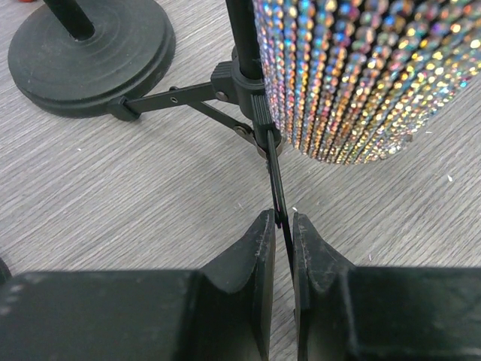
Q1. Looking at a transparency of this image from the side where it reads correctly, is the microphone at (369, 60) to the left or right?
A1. Right

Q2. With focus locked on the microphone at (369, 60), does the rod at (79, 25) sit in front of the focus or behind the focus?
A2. Behind the focus

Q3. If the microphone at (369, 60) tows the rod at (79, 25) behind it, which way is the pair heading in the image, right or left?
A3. Right

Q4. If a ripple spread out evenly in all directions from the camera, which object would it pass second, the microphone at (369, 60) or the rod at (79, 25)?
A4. The rod

